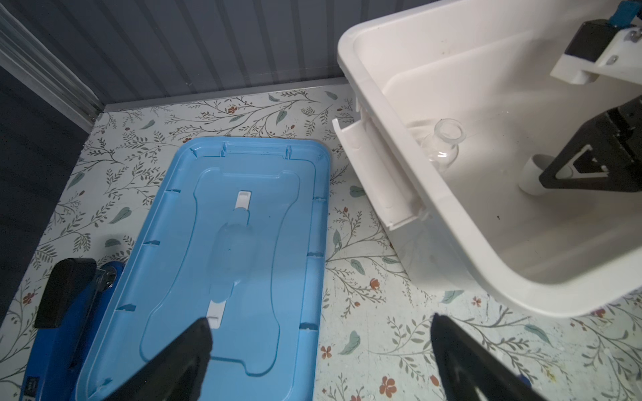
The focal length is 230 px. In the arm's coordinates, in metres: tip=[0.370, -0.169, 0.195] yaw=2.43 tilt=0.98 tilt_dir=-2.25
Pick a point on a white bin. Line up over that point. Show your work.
White bin: at (348, 57)
Going straight down, the gripper lands at: (328, 333)
Offset right in the picture: about 0.025 m
Offset up in the picture: about 0.184 m
Picture right, in the arm's axes = (cos(yaw), sin(yaw)) = (cos(2.43), sin(2.43)) = (-0.757, 0.653)
Picture up, in the arm's axes = (-sin(yaw), cos(yaw)) = (-0.653, -0.757)
Move = offset right * picture right + offset up * picture up = 0.025 * (-0.757, 0.653) + 0.184 * (-0.653, -0.757) = (-0.139, -0.123) m
New position = tip + move = (0.370, -0.169) + (-0.139, -0.123) = (0.231, -0.292) m
Distance to move = sqrt((-0.139)^2 + (-0.123)^2) = 0.186 m
Lined up before moving (within 0.02 m)? 0.186 >= 0.02, so no
